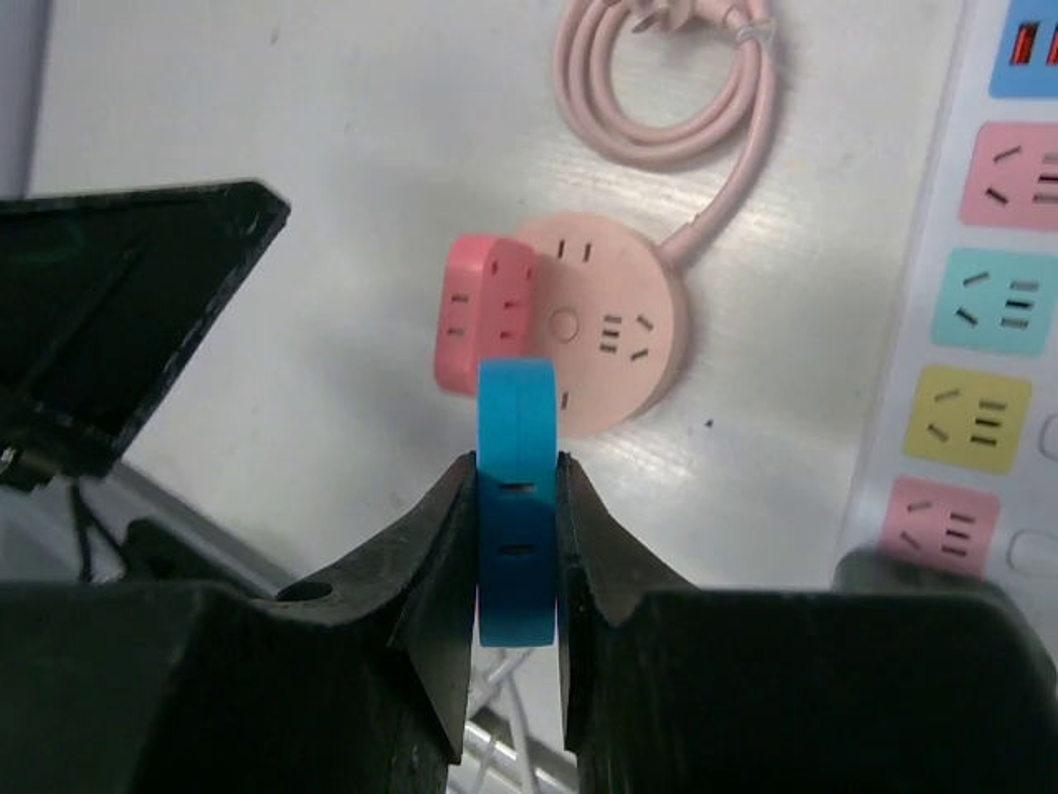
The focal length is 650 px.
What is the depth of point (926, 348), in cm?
23.2
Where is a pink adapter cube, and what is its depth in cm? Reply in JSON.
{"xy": [486, 296], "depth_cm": 24.7}
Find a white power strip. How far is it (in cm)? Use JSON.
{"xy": [956, 475], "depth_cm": 23.1}
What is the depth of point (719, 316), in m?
0.29
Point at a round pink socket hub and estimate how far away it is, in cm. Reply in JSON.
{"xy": [607, 321], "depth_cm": 28.1}
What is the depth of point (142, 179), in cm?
44.0
